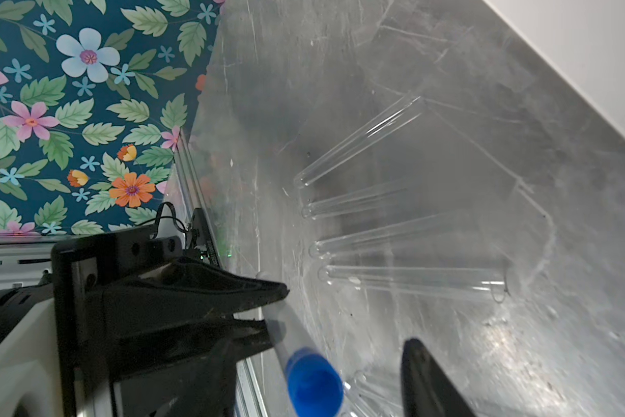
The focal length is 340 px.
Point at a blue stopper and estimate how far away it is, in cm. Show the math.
Pixel: (314, 380)
Edges: (288, 391), (342, 386)
Size in the image = √((342 − 288)² + (391 − 386)²) = 54 px
True size ≈ 1.6 cm
Distance from the camera = focal length × true size ÷ size in the image = 340 × 1.6 ÷ 54 = 10.1 cm
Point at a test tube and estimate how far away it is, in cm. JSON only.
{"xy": [409, 106], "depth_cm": 23.2}
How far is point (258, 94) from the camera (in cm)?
42.4
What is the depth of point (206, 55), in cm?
65.3
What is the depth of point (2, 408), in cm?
9.9
